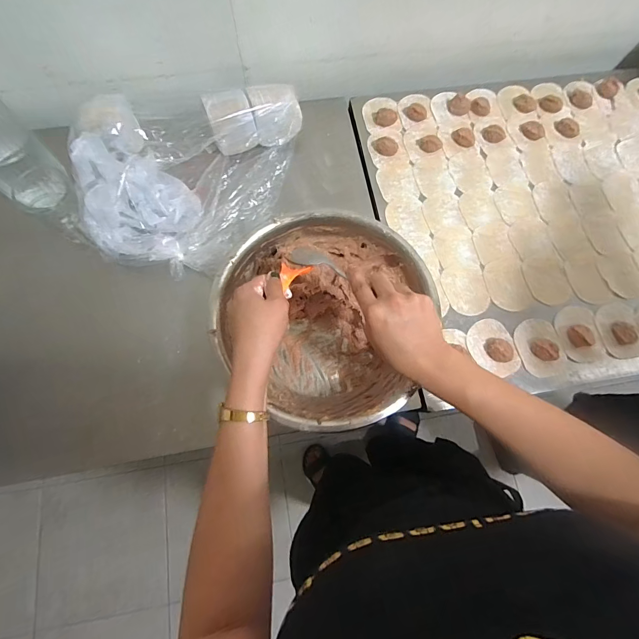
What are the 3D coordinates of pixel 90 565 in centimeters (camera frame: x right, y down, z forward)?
(-77.5, 82.9, 125.0)

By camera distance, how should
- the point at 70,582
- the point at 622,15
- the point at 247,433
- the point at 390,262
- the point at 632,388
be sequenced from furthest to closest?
the point at 632,388, the point at 70,582, the point at 622,15, the point at 390,262, the point at 247,433

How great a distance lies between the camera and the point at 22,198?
53.6 cm

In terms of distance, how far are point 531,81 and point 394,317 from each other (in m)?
0.754

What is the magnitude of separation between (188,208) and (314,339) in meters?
0.289

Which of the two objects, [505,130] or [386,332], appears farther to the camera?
[505,130]

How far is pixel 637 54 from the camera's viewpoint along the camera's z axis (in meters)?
0.720

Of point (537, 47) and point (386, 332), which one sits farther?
point (537, 47)

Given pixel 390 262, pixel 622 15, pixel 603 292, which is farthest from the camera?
pixel 622 15

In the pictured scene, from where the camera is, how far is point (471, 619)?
1.150ft

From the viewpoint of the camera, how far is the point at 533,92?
2.380 ft

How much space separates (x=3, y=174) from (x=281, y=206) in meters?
0.409

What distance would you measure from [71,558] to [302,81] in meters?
1.586

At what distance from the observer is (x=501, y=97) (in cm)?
69.2

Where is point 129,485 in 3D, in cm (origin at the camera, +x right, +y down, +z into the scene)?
(-72.0, 62.7, 138.8)

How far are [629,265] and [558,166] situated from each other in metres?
0.219

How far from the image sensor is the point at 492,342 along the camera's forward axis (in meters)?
0.559

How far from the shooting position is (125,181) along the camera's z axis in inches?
20.46

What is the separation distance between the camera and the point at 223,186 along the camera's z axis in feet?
1.885

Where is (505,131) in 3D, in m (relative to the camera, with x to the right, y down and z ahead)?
(0.361, -0.364, 0.672)

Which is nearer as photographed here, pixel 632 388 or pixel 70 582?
pixel 70 582

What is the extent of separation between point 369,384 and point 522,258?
0.347m

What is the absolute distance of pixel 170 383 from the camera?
545 mm
